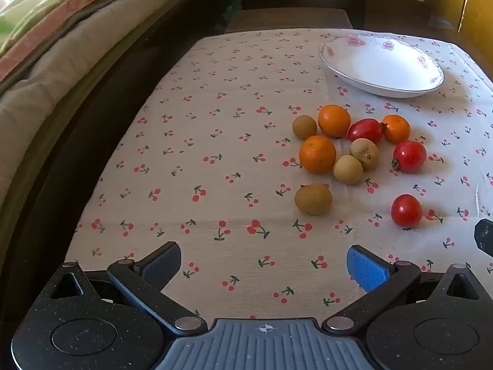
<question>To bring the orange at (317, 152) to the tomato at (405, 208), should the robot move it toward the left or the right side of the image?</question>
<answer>right</answer>
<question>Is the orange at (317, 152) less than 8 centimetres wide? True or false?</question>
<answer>true</answer>
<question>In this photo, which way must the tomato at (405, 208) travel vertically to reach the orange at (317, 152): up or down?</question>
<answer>up</answer>
